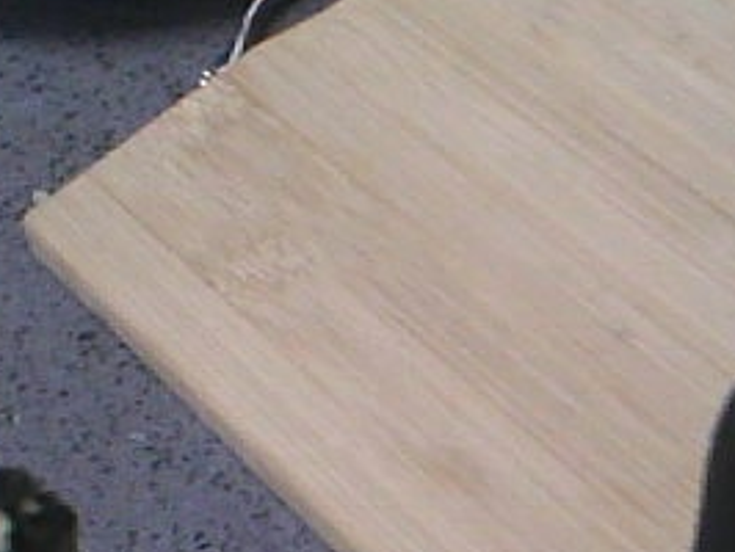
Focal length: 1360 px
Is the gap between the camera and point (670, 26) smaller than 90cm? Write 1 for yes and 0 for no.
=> 1
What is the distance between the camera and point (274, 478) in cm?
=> I'd say 29.9cm.
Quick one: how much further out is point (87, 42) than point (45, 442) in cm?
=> 6.5cm farther.
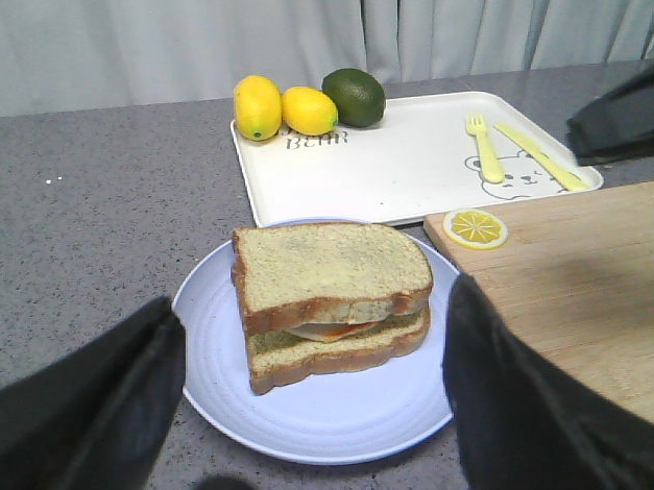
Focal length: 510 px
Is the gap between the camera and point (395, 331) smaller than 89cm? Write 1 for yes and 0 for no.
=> 1
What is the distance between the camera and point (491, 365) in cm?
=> I'd say 9.2cm.
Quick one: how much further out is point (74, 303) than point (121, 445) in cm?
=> 32.9cm farther.
